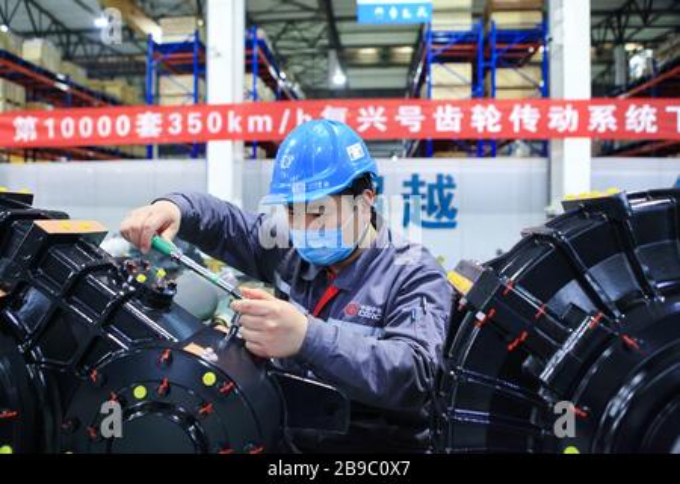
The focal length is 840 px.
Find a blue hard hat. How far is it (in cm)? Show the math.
Position in the image: (318, 162)
Edges: (263, 198), (363, 141)
Size in pixels = √((363 - 263)² + (198 - 141)²) = 115 px
Real size ≈ 27.3 cm
Depth = focal length · real size / size in pixels = 840 · 27.3 / 115 = 199.4 cm
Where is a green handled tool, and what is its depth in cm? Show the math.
Position in the image: (197, 269)
Edges: (153, 236), (239, 315)
Size in pixels = √((239 - 153)² + (315 - 236)²) = 117 px
Real size ≈ 27.3 cm
Depth = focal length · real size / size in pixels = 840 · 27.3 / 117 = 196.0 cm
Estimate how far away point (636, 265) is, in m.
1.655
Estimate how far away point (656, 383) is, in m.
1.539
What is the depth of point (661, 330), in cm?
157.4
